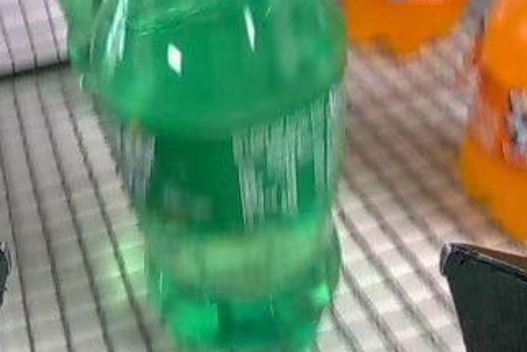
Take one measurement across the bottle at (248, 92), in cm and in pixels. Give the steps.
Actual span ≈ 5.8 cm
Opposite edges: (92, 92), (342, 92)
Span in pixels = 342 - 92 = 250 px
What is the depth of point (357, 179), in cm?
26.3
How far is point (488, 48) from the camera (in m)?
0.208
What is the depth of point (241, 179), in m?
0.151
